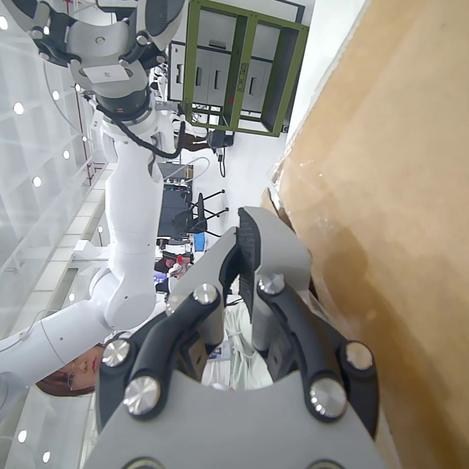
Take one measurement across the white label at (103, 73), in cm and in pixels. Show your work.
Physical size ≈ 3.8 cm
Opposite edges: (86, 75), (125, 71)
Size in pixels = √((125 - 86)² + (75 - 71)²) = 39 px
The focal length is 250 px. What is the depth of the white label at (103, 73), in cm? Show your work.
Distance = focal length × physical size / size in pixels = 250 × 3.8 / 39 = 24.4 cm
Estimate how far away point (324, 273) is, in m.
0.112
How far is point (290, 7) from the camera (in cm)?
142.5
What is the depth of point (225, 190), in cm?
354.8
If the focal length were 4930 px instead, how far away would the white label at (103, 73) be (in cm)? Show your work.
Distance = focal length × physical size / size in pixels = 4930 × 3.8 / 39 = 480.4 cm
